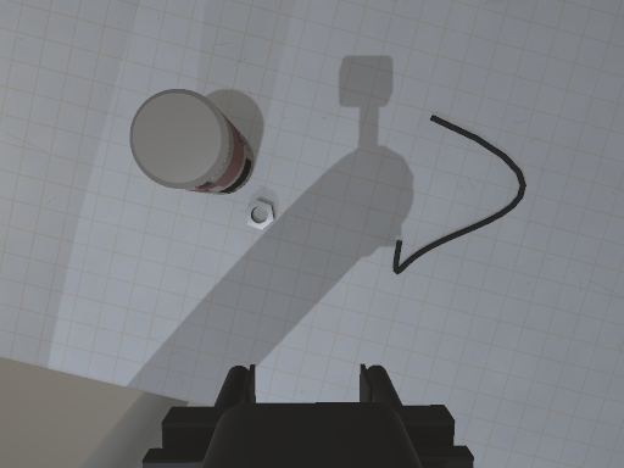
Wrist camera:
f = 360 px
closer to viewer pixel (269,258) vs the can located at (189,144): The can located at (189,144)
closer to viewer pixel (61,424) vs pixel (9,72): Pixel (9,72)
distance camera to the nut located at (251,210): 13.7 inches
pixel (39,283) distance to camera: 14.4 inches
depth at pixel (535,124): 14.1 inches
